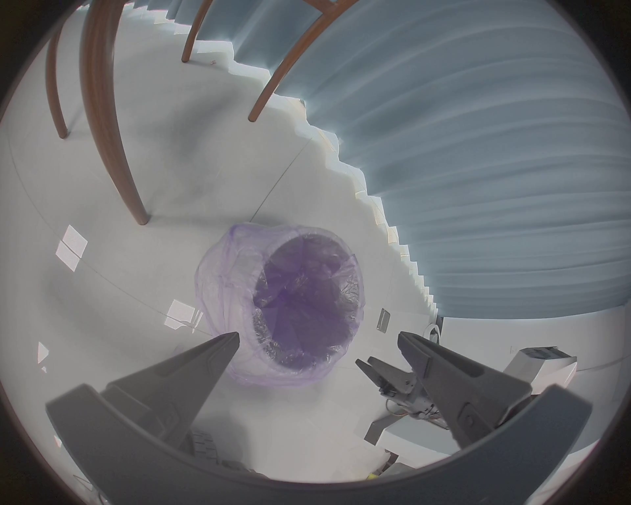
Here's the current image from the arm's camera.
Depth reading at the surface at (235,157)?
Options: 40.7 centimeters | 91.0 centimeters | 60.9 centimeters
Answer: 40.7 centimeters
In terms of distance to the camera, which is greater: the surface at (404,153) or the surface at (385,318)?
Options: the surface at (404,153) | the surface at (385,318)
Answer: the surface at (385,318)
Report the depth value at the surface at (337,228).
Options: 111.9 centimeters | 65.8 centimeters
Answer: 65.8 centimeters
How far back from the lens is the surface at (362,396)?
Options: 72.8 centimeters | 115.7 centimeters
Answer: 72.8 centimeters
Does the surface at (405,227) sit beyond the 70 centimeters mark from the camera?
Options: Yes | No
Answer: Yes
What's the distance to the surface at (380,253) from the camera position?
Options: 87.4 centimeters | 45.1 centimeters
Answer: 87.4 centimeters
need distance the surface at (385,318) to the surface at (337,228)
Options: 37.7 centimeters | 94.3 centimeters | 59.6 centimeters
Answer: 59.6 centimeters
